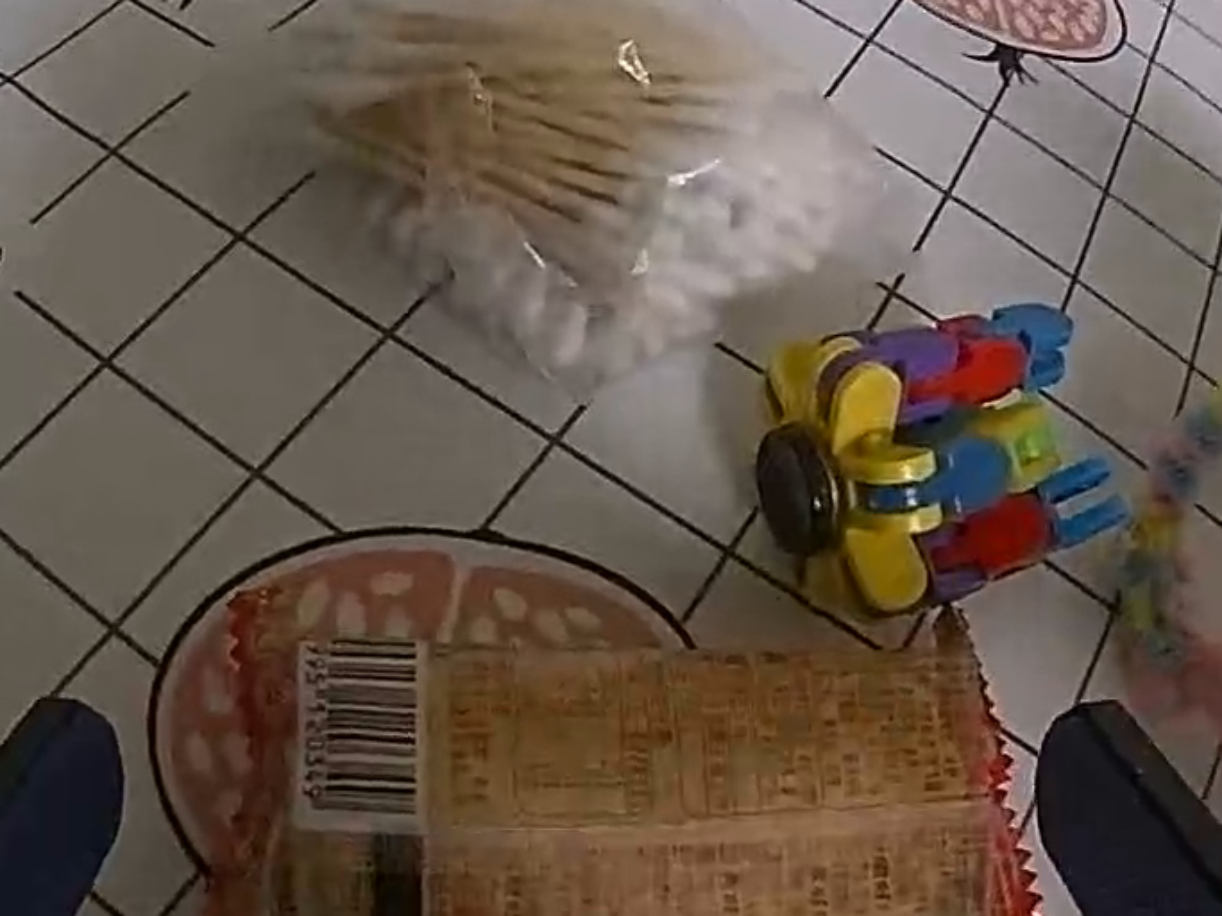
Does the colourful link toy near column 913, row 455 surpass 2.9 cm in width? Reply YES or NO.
YES.
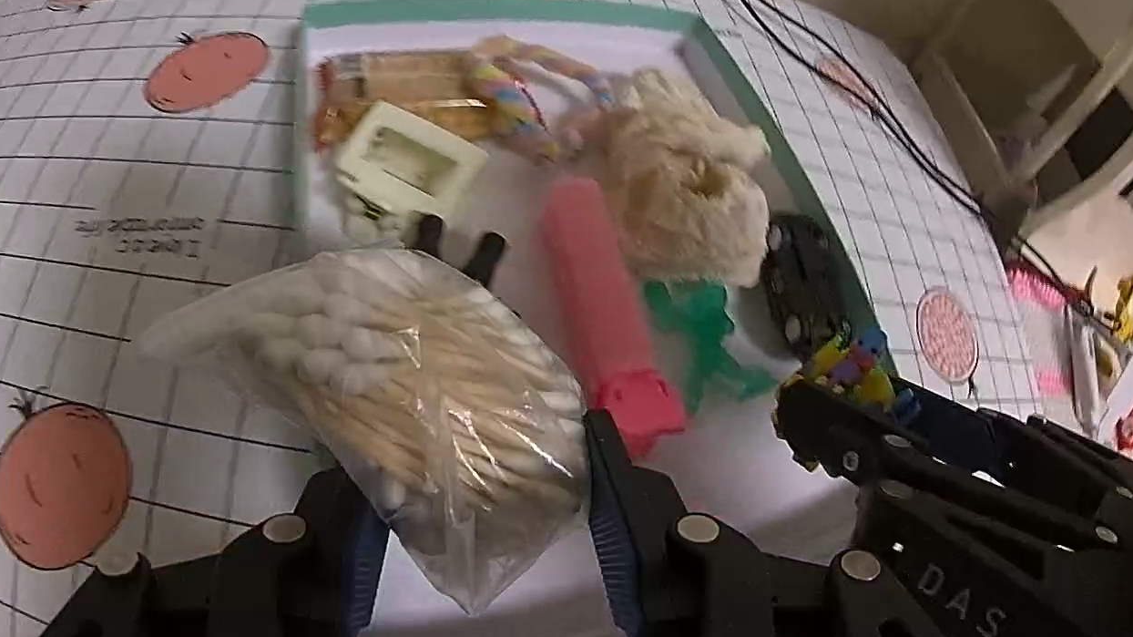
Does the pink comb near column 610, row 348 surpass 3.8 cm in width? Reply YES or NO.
NO.
